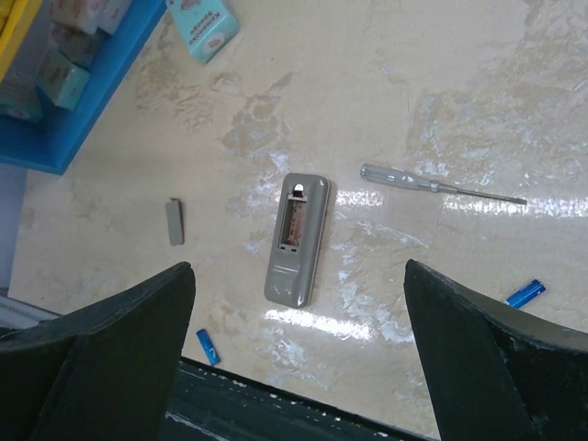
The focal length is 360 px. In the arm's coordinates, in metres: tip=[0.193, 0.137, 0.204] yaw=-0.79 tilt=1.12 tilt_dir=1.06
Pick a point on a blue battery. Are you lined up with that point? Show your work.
Blue battery: at (203, 335)
Spot straight below the gripper: (411, 279)
Error right in the picture ≈ -0.238 m
Error up in the picture ≈ -0.063 m
Picture right, in the arm's axes = (cos(yaw), sin(yaw)) = (cos(-0.79), sin(-0.79)) = (0.704, -0.710)
Picture up, in the arm's axes = (-sin(yaw), cos(yaw)) = (0.710, 0.704)
Move = error right * picture right + error up * picture up = -0.238 * (0.704, -0.710) + (-0.063) * (0.710, 0.704) = (-0.212, 0.125) m
New position = tip + move = (0.193, 0.137) + (-0.212, 0.125) = (-0.019, 0.262) m
Length of the move = sqrt((-0.212)^2 + 0.125^2) = 0.246 m
Lined up (within 0.02 m)? 0.246 >= 0.02, so no
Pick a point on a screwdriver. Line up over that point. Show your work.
Screwdriver: at (374, 174)
Spot straight below the gripper: (411, 279)
Error right in the picture ≈ -0.029 m
Error up in the picture ≈ 0.097 m
Picture right, in the arm's axes = (cos(yaw), sin(yaw)) = (cos(-0.79), sin(-0.79)) = (0.704, -0.710)
Picture up, in the arm's axes = (-sin(yaw), cos(yaw)) = (0.710, 0.704)
Move = error right * picture right + error up * picture up = -0.029 * (0.704, -0.710) + 0.097 * (0.710, 0.704) = (0.048, 0.089) m
New position = tip + move = (0.193, 0.137) + (0.048, 0.089) = (0.241, 0.226) m
Length of the move = sqrt(0.048^2 + 0.089^2) = 0.101 m
Lined up to begin with (within 0.02 m)? 0.101 >= 0.02, so no
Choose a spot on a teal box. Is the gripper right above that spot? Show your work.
Teal box: at (207, 25)
Spot straight below the gripper: (411, 279)
Error right in the picture ≈ -0.218 m
Error up in the picture ≈ 0.307 m
Picture right, in the arm's axes = (cos(yaw), sin(yaw)) = (cos(-0.79), sin(-0.79)) = (0.704, -0.710)
Picture up, in the arm's axes = (-sin(yaw), cos(yaw)) = (0.710, 0.704)
Move = error right * picture right + error up * picture up = -0.218 * (0.704, -0.710) + 0.307 * (0.710, 0.704) = (0.064, 0.371) m
New position = tip + move = (0.193, 0.137) + (0.064, 0.371) = (0.257, 0.508) m
Length of the move = sqrt(0.064^2 + 0.371^2) = 0.376 m
Lined up (within 0.02 m)? 0.376 >= 0.02, so no
